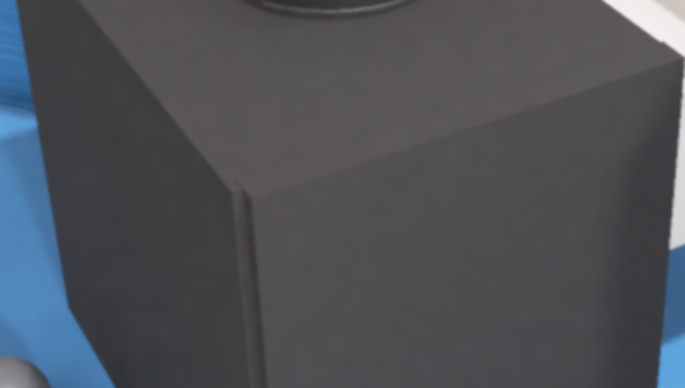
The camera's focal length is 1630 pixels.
pixel (x=67, y=354) distance from lens	30.2 inches
point-to-point distance pixel (x=455, y=109)–pixel (x=67, y=354)	12.2 inches
pixel (x=146, y=253) distance to camera	24.2 inches
pixel (x=539, y=177) depth estimate	21.3 inches
camera proximity pixel (x=593, y=306) vs pixel (x=14, y=35)	pixel (x=593, y=306)
